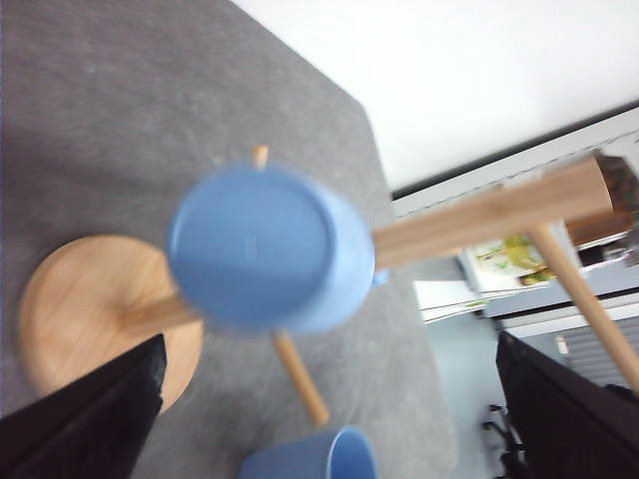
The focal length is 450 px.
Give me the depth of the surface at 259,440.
460 mm
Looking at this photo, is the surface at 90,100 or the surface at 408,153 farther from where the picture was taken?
The surface at 408,153
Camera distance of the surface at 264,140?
644 mm
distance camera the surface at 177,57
535 mm
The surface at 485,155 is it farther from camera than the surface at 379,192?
Yes
